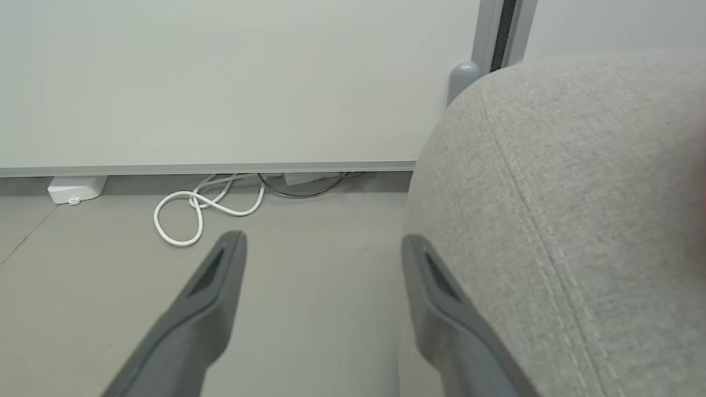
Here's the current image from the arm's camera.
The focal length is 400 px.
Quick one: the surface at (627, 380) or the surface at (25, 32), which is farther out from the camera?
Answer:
The surface at (25, 32).
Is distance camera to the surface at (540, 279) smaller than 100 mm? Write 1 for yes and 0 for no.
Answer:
0
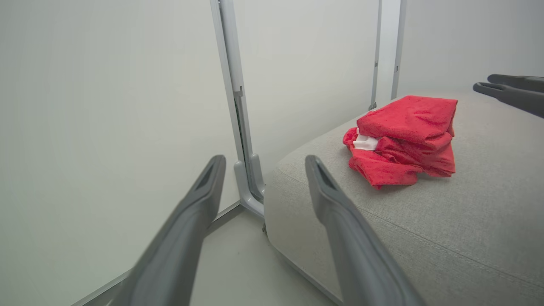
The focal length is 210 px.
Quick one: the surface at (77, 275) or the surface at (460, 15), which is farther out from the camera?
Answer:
The surface at (460, 15).
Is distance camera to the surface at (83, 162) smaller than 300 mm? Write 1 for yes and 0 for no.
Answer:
0
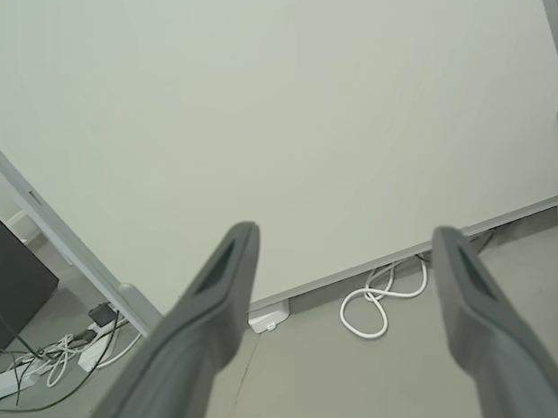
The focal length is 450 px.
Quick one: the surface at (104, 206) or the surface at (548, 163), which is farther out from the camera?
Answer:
The surface at (104, 206).
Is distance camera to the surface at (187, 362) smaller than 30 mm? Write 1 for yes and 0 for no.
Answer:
0
